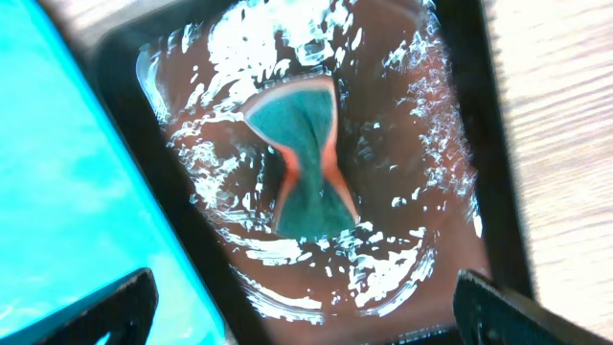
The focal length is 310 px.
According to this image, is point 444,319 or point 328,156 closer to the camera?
point 328,156

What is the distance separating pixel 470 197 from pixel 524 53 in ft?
0.308

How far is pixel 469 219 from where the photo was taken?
0.692 ft

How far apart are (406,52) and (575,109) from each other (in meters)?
0.117

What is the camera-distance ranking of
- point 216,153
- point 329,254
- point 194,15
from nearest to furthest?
point 194,15 → point 216,153 → point 329,254

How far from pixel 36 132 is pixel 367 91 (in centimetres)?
21.0

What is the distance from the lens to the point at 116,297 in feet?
0.247

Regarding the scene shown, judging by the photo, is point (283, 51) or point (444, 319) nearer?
point (283, 51)

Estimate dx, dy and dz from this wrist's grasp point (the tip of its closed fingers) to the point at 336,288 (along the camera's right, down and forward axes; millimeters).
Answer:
(25, 52, 135)

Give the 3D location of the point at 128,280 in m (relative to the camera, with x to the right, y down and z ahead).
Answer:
(-0.046, 0.029, 0.082)

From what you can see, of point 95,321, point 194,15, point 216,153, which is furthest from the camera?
point 216,153

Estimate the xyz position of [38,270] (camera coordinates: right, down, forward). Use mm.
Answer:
(-196, 74, 228)

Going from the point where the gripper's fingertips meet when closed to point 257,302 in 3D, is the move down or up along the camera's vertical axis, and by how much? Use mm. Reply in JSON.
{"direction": "down", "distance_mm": 65}

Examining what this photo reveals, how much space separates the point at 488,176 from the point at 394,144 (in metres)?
0.067

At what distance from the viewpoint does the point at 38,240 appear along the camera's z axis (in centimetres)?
22.0

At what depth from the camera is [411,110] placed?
0.619 feet

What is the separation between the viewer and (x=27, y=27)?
0.175m

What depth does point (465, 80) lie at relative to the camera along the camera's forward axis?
7.20 inches

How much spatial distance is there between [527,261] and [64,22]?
0.338 meters

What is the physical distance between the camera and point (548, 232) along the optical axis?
0.218 m

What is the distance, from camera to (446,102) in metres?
0.187

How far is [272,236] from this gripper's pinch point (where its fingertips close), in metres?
0.125

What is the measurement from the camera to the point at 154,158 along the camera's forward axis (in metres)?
0.200

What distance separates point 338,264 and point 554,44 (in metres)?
0.193

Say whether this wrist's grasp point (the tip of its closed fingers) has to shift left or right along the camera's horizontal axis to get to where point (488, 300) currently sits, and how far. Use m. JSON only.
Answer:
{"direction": "right", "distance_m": 0.047}

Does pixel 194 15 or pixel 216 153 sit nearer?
pixel 194 15

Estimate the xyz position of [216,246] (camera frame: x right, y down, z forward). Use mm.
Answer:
(-62, 54, 220)
